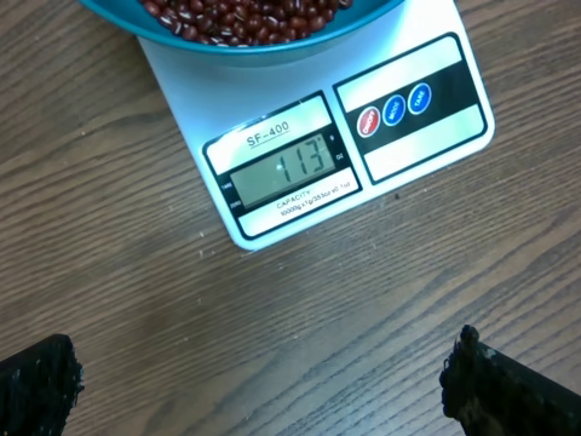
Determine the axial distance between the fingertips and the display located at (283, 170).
12.5 centimetres

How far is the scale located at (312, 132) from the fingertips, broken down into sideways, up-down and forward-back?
right: 2.2 centimetres / up: 2.3 centimetres / forward: 13.1 centimetres

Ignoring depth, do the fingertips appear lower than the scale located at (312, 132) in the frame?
yes

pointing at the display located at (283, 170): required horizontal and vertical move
right: 0.8 centimetres / up: 0.5 centimetres

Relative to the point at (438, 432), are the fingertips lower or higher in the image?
higher

